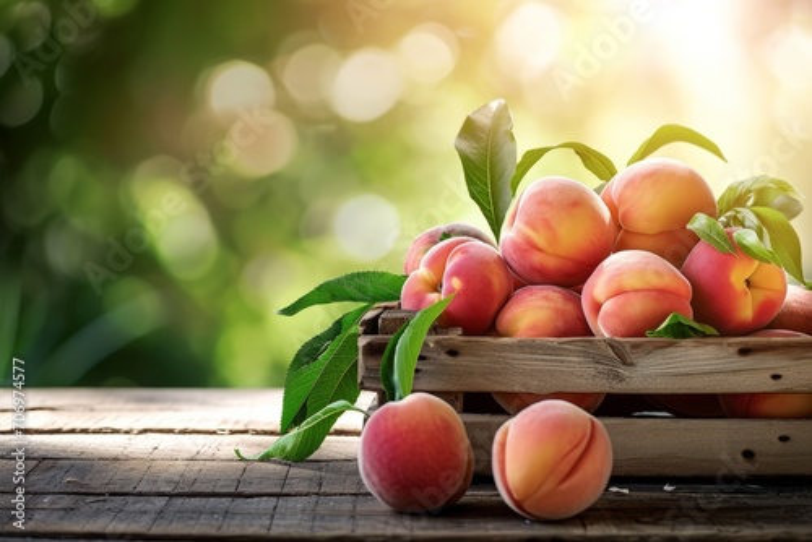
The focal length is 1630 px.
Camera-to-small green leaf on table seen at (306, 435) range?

1.039 meters

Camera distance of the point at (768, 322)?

1.044 meters

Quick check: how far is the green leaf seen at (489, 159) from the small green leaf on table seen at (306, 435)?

0.236 meters

